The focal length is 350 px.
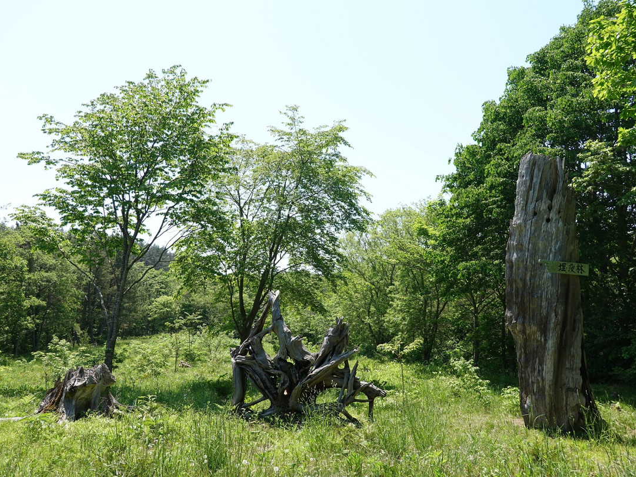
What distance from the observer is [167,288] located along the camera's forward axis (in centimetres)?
4883

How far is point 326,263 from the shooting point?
48.5 feet

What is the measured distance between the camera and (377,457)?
404cm

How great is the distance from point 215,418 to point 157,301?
28196mm

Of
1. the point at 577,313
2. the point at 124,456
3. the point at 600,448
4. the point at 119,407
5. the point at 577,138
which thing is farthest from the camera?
the point at 577,138

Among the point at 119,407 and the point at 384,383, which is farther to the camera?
the point at 384,383

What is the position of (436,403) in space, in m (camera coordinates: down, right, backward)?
(3.73, 2.68, -8.01)

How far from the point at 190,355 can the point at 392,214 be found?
1570cm

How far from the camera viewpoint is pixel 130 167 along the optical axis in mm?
11847

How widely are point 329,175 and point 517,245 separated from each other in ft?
30.6

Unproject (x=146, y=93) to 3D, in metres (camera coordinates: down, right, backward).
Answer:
(-5.06, -5.97, -12.35)

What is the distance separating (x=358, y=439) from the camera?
5068mm

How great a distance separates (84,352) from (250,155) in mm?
16068

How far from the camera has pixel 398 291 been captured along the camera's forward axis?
21957 mm

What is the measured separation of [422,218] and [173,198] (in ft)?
44.7

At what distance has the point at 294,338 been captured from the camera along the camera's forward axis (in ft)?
24.9

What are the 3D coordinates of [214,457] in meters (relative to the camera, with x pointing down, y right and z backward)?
(2.38, -1.13, -3.85)

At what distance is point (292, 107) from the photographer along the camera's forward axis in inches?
594

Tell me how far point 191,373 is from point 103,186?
837 centimetres

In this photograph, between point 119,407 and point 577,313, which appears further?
point 119,407

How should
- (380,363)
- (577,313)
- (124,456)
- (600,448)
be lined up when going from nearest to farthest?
(124,456), (600,448), (577,313), (380,363)

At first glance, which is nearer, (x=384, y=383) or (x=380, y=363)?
(x=384, y=383)

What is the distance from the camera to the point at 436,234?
14.5m
